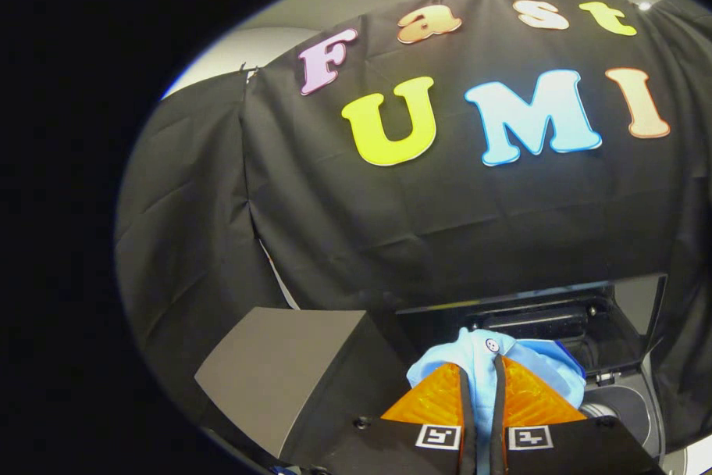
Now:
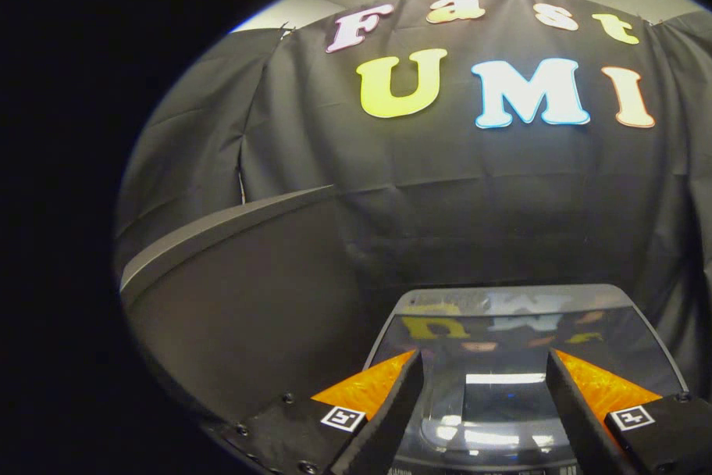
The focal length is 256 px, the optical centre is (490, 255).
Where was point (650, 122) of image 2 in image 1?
[665, 129]
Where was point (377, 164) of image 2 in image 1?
[393, 215]
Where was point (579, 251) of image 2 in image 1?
[604, 273]
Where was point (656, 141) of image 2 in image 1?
[672, 148]
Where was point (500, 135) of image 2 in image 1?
[510, 171]
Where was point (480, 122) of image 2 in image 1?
[487, 159]
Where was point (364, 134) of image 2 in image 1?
[372, 186]
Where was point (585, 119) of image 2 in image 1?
[596, 142]
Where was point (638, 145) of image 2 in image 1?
[654, 158]
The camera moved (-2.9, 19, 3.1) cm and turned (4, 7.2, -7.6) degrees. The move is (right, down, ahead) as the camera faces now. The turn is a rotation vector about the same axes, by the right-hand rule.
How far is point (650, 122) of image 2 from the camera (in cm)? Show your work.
In image 1: (665, 129)
Lens distortion: too large to triangulate
Estimated depth ~ 65.2 cm
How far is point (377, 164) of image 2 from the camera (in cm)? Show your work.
In image 1: (393, 215)
Lens distortion: too large to triangulate
Estimated depth ~ 71.3 cm
